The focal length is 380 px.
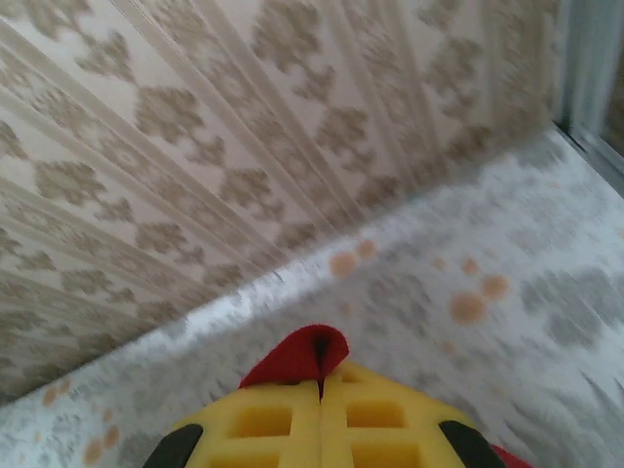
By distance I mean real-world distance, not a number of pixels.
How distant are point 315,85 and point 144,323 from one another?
1.695 ft

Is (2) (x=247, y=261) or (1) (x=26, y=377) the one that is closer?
(2) (x=247, y=261)

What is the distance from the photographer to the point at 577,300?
1.330ft

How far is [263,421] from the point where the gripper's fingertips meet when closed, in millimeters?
23

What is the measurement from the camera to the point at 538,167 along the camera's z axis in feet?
1.61

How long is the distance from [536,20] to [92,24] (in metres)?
0.44

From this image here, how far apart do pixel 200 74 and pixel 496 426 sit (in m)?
0.46

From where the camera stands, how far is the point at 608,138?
0.49 meters

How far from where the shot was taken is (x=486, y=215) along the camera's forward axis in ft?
1.62

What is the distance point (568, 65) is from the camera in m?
0.45

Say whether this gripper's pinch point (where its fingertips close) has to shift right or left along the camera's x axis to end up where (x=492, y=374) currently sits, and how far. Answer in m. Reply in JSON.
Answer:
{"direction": "right", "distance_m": 0.192}

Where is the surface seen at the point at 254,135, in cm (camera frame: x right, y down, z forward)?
(-6.7, -11.1, 42.7)

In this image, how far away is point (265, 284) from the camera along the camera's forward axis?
0.60m

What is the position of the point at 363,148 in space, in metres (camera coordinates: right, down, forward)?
(0.062, -0.108, 0.486)

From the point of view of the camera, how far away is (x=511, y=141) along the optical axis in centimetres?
53.3

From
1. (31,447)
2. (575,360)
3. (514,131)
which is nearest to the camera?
(575,360)

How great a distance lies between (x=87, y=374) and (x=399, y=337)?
0.58 metres

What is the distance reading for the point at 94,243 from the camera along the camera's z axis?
491mm

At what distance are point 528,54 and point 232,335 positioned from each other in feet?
1.79

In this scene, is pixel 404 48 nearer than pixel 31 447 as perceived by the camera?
Yes

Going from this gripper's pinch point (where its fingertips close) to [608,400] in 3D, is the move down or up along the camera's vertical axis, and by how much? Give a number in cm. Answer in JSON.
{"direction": "down", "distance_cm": 12.3}

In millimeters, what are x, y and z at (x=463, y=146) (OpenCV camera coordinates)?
(209, -122, 533)

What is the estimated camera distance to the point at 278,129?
1.408 ft

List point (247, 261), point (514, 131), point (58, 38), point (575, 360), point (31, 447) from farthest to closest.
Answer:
point (31, 447) > point (247, 261) > point (514, 131) > point (575, 360) > point (58, 38)

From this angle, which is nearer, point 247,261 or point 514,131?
point 514,131

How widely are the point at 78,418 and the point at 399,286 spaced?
1.944 feet

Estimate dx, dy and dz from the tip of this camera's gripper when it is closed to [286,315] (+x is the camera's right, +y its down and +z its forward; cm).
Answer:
(-4.3, 8.4, 46.6)
